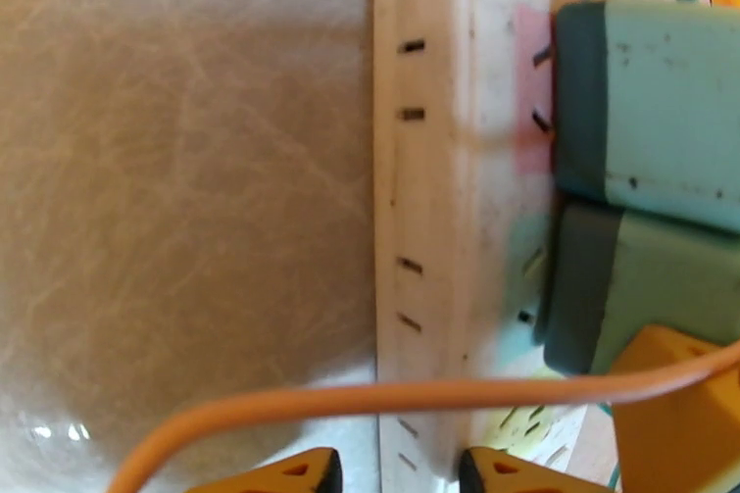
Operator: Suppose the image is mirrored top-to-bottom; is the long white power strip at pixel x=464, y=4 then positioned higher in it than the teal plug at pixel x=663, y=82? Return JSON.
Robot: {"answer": "no"}
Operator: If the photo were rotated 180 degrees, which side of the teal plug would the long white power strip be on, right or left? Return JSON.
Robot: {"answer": "right"}
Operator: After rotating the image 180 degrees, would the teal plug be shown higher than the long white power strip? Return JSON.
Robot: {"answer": "yes"}
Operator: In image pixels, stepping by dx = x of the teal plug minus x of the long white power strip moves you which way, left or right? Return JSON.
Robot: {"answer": "right"}
